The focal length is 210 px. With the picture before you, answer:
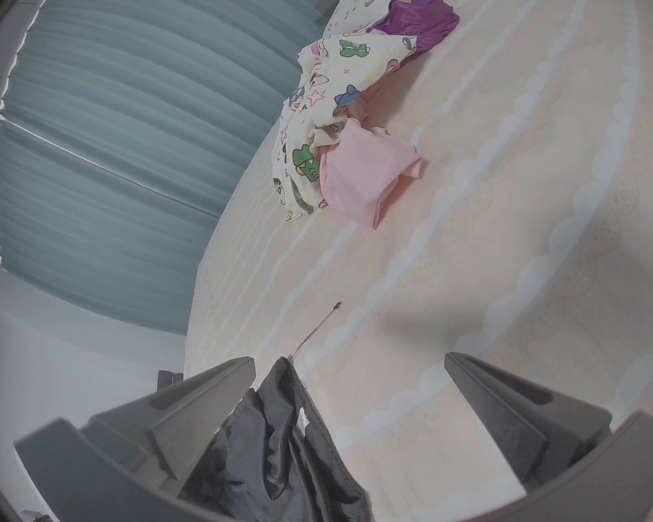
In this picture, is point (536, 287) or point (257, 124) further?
point (257, 124)

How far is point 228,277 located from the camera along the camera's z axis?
1.775 feet

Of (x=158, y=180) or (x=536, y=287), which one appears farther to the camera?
(x=158, y=180)

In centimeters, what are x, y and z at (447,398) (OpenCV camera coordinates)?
(6.8, 8.0, 9.6)

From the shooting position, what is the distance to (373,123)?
9.46 inches

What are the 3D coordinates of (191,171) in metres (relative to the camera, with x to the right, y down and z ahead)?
(-0.960, -0.620, 1.267)

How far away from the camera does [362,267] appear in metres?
0.183

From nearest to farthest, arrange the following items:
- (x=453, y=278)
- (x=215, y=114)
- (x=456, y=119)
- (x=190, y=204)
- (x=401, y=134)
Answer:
(x=453, y=278), (x=456, y=119), (x=401, y=134), (x=215, y=114), (x=190, y=204)

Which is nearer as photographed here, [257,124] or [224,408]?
[224,408]

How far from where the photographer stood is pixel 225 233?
82.3 centimetres

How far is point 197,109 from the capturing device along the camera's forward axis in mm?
1041

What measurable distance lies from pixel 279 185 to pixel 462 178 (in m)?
0.251

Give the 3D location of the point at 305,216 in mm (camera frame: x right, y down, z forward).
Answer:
(-30, -63, 295)

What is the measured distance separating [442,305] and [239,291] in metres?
0.403

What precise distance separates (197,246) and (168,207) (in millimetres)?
408

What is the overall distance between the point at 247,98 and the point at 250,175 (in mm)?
735

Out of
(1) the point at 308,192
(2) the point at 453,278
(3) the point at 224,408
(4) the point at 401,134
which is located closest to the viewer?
(3) the point at 224,408

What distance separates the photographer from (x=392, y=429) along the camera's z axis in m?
0.113

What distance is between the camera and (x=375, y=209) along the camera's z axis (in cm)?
17.1

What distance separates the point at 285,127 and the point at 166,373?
2591 millimetres

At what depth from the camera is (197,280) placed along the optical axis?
1.221 metres

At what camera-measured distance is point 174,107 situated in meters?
0.974

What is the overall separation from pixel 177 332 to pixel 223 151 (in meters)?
2.058
